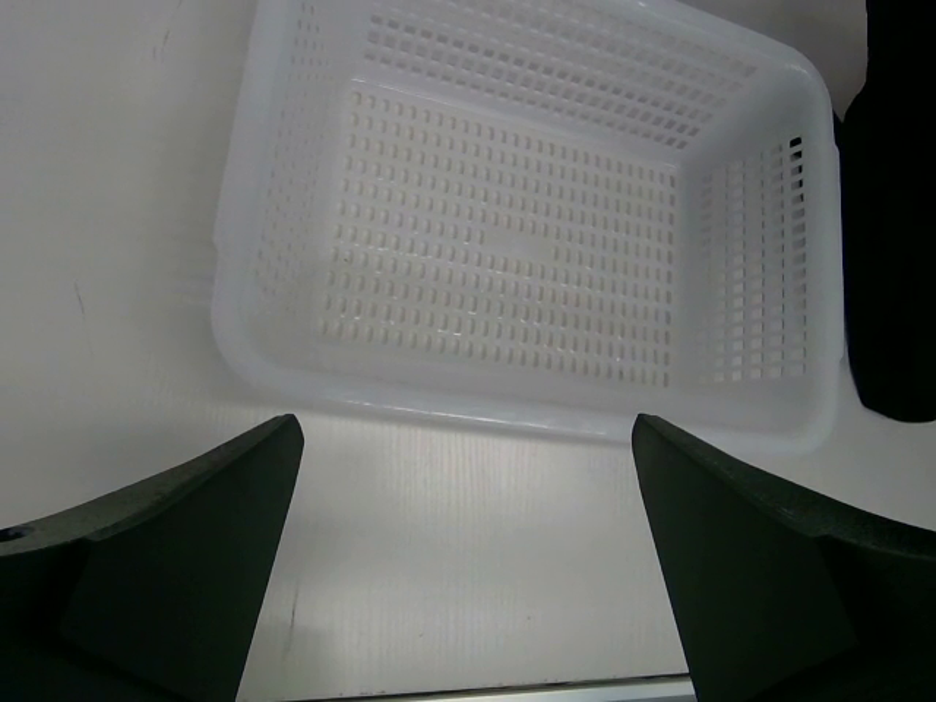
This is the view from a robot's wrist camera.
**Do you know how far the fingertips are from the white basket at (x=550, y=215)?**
29.4 centimetres.

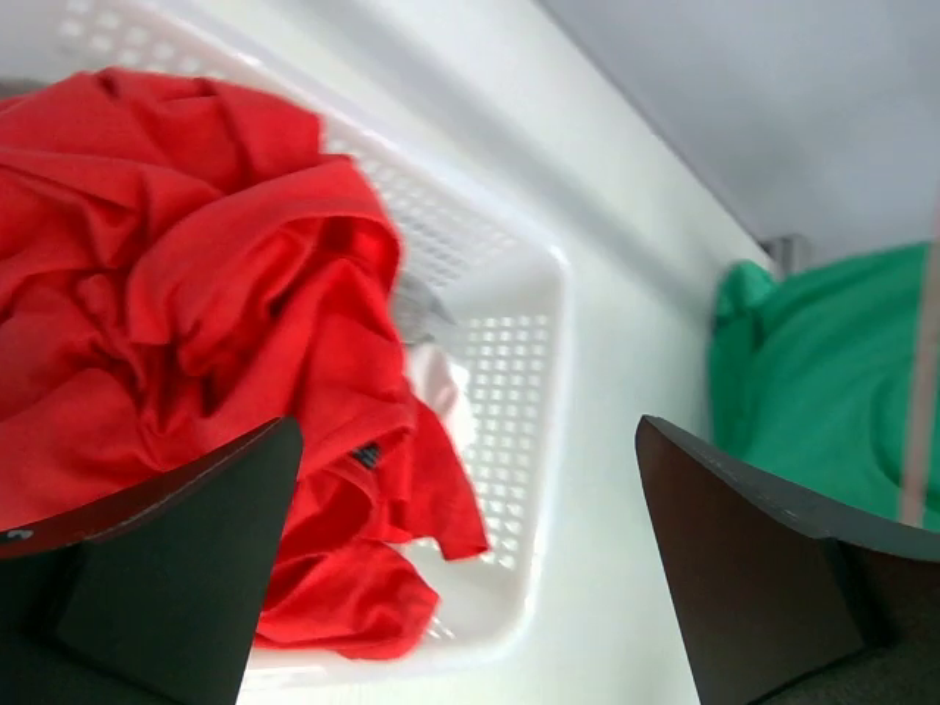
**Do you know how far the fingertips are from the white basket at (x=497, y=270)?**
27.5 centimetres.

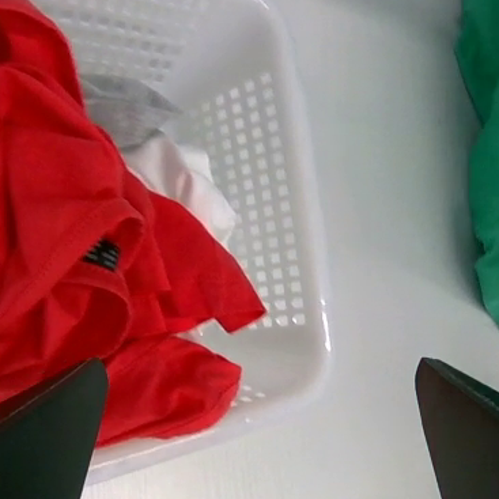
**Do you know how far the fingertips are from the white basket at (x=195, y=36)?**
28.8 centimetres.

